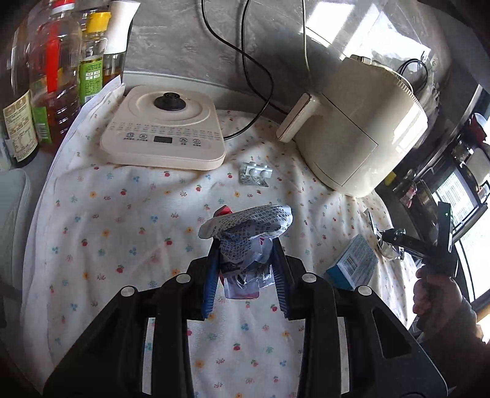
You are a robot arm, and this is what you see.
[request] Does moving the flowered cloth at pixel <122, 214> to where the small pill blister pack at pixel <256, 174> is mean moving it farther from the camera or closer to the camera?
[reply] farther
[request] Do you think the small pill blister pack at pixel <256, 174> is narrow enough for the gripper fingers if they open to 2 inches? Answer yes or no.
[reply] yes
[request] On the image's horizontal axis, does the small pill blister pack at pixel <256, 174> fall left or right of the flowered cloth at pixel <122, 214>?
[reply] right
